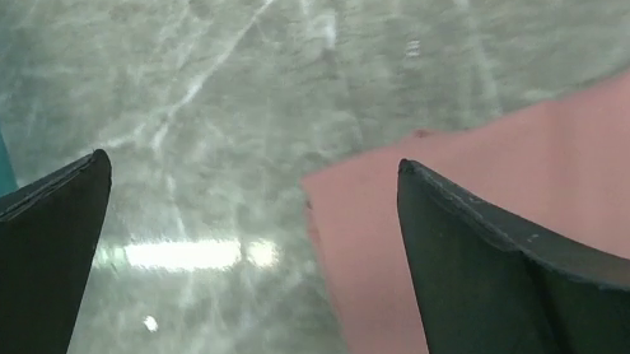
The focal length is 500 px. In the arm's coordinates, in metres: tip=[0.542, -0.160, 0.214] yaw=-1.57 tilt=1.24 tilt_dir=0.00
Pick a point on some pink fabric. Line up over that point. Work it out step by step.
Pink fabric: pixel (586, 163)
Going straight down, the gripper lands at: (260, 236)
Offset right in the picture ≈ 0.212 m
Offset up in the picture ≈ 0.047 m
Picture right, in the arm's axes = (cos(yaw), sin(yaw)) = (cos(-1.57), sin(-1.57)) = (0.001, -1.000)
Picture up, in the arm's axes = (-sin(yaw), cos(yaw)) = (1.000, 0.001)
Move = offset right × picture right + offset up × picture up = 0.212 × (0.001, -1.000) + 0.047 × (1.000, 0.001) = (0.047, -0.212) m
New position = tip + move = (0.542, -0.160) + (0.047, -0.212) = (0.589, -0.372) m
Length of the move = √(0.047² + (-0.212)²) = 0.217 m
Already lined up (within 0.02 m)? 0.217 ≥ 0.02, so no
